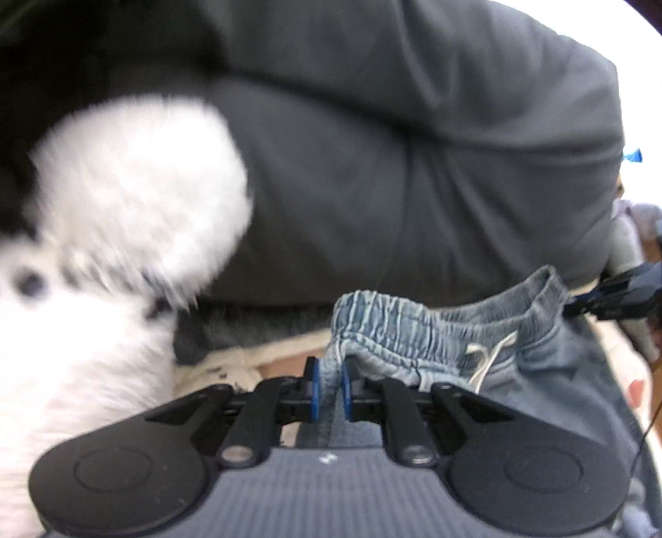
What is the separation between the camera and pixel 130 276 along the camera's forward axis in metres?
0.102

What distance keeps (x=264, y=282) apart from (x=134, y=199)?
0.154 m

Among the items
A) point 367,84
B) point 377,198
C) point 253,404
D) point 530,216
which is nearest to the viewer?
point 253,404

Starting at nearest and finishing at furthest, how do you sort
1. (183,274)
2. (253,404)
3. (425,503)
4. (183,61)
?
(425,503) → (253,404) → (183,274) → (183,61)

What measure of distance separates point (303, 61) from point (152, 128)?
0.126 m

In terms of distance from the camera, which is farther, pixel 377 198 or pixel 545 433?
pixel 377 198

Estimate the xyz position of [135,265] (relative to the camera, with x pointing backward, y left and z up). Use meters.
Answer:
(-0.103, 0.073, 0.011)

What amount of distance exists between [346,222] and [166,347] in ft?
0.539

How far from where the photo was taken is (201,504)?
0.046m

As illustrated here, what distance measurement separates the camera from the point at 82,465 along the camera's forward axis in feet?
0.151

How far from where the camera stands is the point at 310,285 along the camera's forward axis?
26.5 centimetres

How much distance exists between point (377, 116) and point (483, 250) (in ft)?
0.598

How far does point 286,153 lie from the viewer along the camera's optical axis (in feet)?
0.657

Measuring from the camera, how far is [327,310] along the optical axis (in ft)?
1.046

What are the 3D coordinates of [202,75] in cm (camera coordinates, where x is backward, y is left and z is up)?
(-16.9, 8.7, 15.7)

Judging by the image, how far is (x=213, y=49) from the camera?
6.15 inches

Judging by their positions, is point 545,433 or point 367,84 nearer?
point 545,433

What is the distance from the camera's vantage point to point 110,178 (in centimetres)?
9.6

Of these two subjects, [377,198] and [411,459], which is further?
[377,198]

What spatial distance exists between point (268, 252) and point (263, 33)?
0.540 ft

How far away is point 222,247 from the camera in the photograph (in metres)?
0.144

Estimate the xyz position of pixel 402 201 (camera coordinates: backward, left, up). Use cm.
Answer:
(-25.5, -6.7, 8.0)

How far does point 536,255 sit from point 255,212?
34.7 cm
